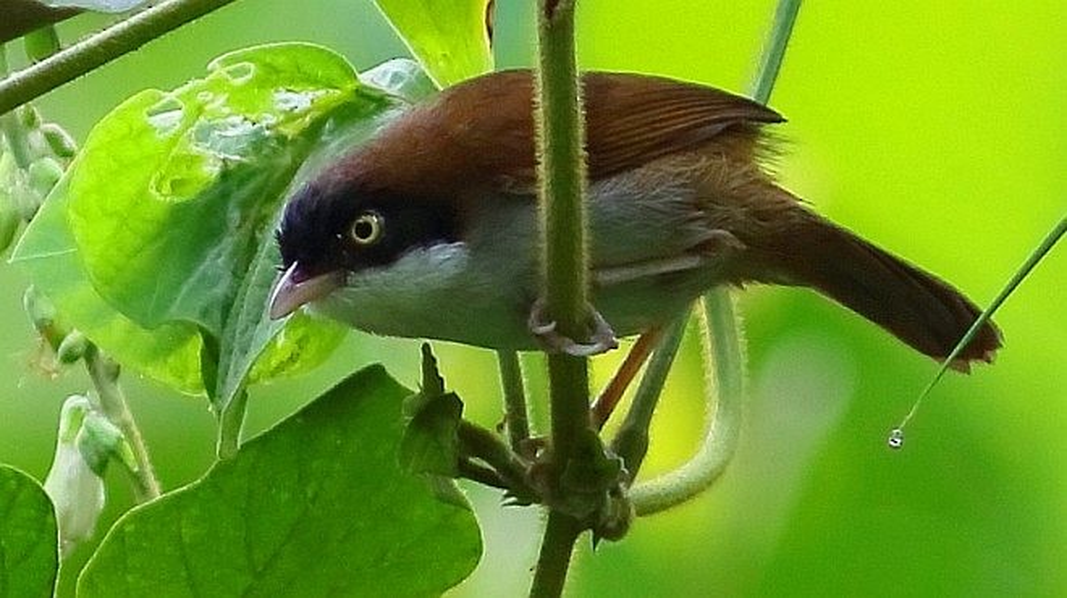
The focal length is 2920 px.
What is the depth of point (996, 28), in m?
0.677
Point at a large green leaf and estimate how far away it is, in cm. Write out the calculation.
Pixel: (201, 212)
Endpoints: (97, 341), (330, 54)
Apparent span = √((330 - 97)² + (341 - 54)²) = 370 px
Actual span ≈ 6.4 cm
Depth = focal length · actual span / apparent span = 2920 · 6.4 / 370 = 50.5 cm
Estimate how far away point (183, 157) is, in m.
0.505
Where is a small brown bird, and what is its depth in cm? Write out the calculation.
Pixel: (645, 220)
Endpoints: (290, 207), (995, 330)
Apparent span = √((995 - 290)² + (330 - 207)²) = 716 px
Actual span ≈ 13.4 cm
Depth = focal length · actual span / apparent span = 2920 · 13.4 / 716 = 54.6 cm
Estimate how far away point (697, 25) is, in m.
0.674
